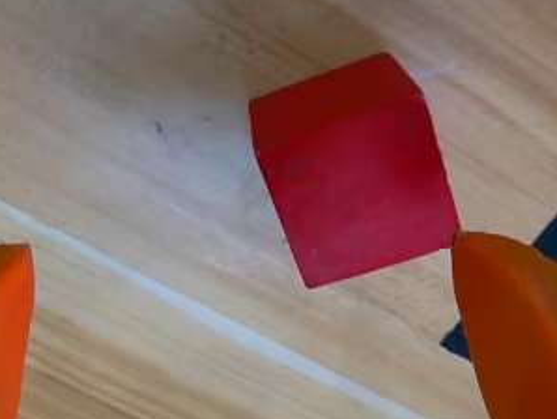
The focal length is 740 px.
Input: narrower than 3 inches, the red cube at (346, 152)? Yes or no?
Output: Yes
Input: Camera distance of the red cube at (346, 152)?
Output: 166 millimetres
